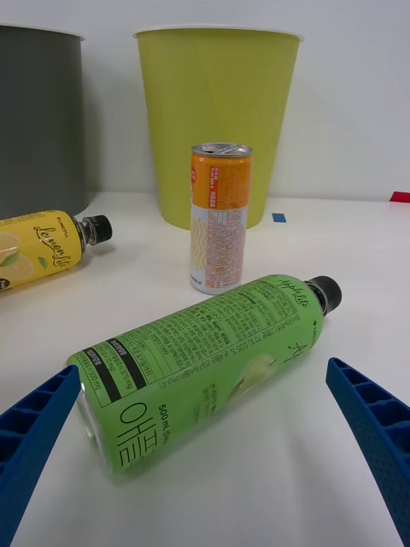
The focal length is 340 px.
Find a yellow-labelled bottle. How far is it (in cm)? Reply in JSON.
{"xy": [42, 247], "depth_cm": 31.7}
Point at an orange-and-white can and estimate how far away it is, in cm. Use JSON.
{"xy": [219, 218], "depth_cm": 28.5}
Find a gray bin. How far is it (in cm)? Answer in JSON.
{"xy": [38, 120], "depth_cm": 40.5}
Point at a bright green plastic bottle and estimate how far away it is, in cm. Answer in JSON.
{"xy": [206, 364], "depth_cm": 17.7}
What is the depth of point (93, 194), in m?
0.597
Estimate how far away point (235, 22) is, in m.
0.478
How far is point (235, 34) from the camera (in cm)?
32.5
